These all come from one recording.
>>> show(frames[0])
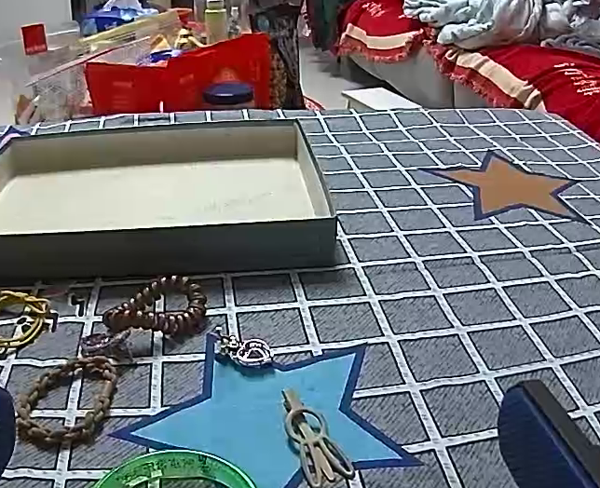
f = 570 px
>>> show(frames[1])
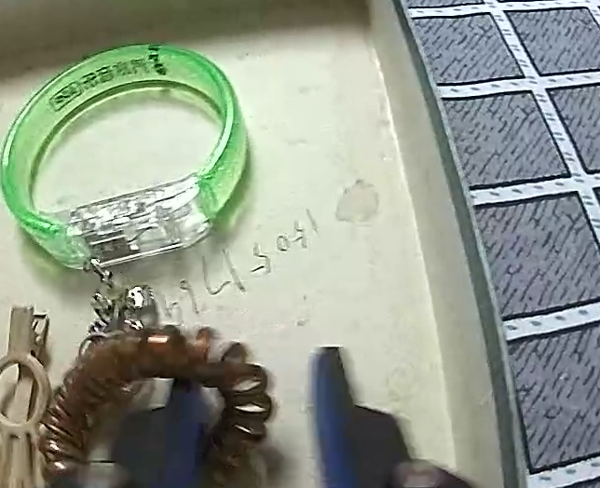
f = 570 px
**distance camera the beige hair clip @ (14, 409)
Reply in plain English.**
0.131 m from the camera.

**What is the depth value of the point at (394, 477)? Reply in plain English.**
I'd estimate 0.081 m.

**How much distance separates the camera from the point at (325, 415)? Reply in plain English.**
About 0.100 m from the camera.

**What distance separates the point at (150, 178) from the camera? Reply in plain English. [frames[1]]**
It's 0.163 m away.

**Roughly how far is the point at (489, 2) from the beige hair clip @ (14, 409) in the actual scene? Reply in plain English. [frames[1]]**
It comes to 0.207 m.

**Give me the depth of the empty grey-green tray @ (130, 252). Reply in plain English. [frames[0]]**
Looks like 0.358 m.

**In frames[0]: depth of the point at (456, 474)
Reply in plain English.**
That's 0.235 m.

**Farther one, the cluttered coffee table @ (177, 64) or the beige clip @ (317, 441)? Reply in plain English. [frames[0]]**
The farther one is the cluttered coffee table.

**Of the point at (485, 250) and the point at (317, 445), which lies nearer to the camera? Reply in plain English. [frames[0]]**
The nearer one is the point at (317, 445).

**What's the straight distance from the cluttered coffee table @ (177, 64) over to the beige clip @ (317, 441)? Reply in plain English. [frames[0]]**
My estimate is 0.807 m.

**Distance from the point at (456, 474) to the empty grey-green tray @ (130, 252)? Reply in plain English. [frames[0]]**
Just about 0.238 m.

